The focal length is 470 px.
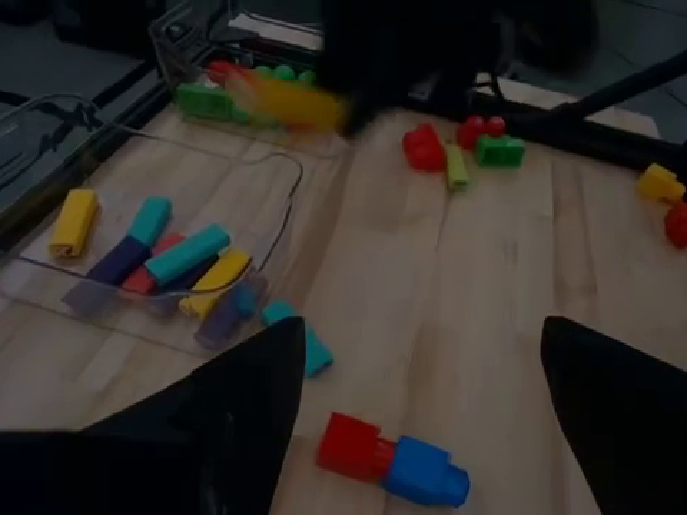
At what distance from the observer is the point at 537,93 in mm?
767

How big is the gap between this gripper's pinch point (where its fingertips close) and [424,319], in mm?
341

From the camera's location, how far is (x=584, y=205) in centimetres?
58.5

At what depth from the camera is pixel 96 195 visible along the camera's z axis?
511 mm

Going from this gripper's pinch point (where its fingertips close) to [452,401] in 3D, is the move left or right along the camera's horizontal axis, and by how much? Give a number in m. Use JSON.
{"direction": "right", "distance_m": 0.073}

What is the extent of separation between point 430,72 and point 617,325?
0.370 metres

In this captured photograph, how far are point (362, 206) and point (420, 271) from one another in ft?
0.360

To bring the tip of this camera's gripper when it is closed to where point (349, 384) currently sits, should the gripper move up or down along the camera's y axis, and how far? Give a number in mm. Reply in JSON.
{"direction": "down", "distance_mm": 87}

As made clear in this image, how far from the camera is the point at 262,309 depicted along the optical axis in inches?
17.07

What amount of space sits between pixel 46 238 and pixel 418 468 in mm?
401

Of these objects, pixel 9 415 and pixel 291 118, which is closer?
pixel 291 118

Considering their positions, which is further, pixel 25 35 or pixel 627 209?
pixel 25 35

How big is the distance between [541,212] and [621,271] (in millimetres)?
118

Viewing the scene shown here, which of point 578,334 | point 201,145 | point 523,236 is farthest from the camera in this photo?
point 201,145

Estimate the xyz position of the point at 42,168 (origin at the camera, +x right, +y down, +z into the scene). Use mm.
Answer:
(-304, -91, 499)

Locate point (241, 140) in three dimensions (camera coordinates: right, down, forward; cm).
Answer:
(-12.7, -14.6, 59.8)

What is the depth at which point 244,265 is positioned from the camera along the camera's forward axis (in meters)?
0.444

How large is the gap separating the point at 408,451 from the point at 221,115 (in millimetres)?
478

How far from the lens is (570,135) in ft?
2.182

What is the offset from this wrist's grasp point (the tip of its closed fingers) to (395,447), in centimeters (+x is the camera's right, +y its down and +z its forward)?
(1.7, 11.8, 22.4)

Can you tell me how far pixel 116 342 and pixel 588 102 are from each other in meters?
0.644

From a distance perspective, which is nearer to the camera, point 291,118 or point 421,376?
point 291,118

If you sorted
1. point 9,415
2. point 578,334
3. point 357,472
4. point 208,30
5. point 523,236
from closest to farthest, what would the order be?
point 578,334 → point 357,472 → point 9,415 → point 523,236 → point 208,30

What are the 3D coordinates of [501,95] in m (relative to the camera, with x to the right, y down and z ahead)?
(0.245, -0.252, 0.699)

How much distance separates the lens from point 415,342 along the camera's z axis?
0.424m

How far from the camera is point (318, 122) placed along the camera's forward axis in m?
0.250

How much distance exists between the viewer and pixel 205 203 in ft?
1.697
